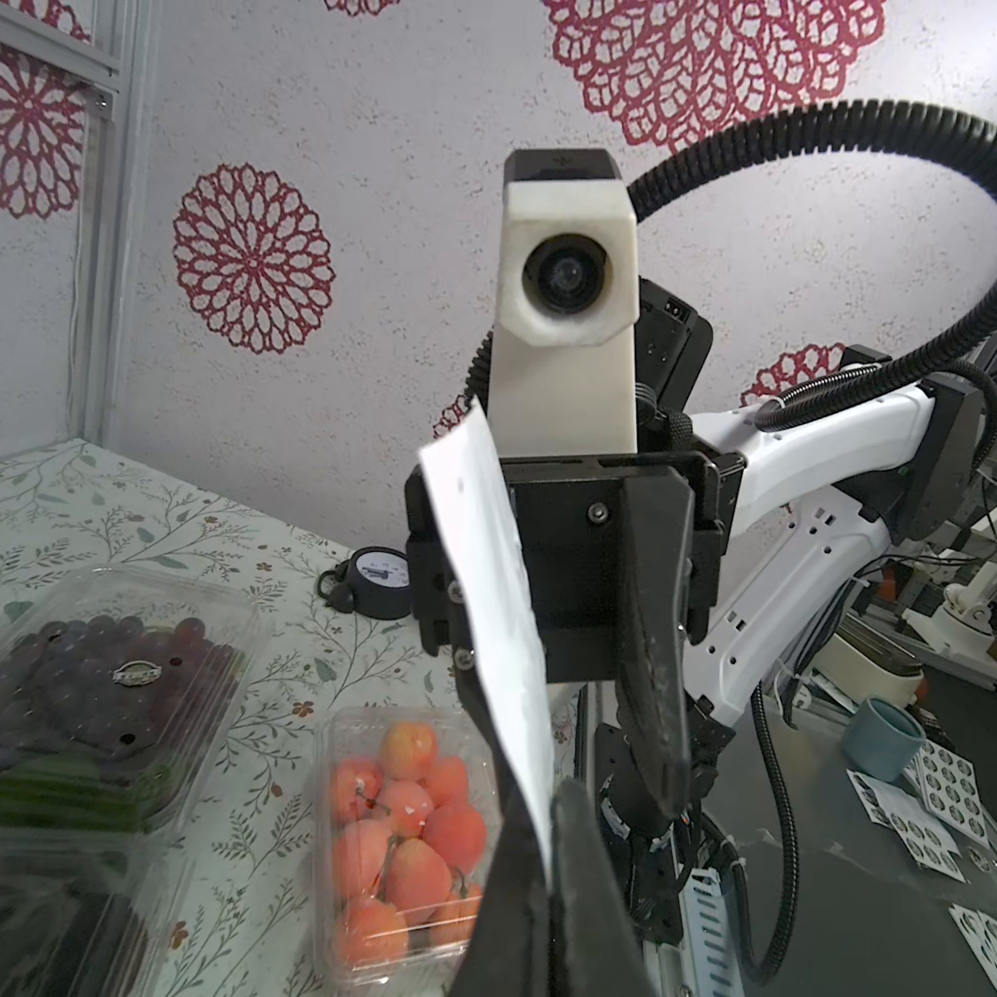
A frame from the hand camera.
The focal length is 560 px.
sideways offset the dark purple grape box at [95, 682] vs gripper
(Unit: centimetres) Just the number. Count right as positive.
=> -29.5
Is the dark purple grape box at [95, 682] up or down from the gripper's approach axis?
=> down
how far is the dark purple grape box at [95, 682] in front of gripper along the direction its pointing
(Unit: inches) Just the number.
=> 8.0
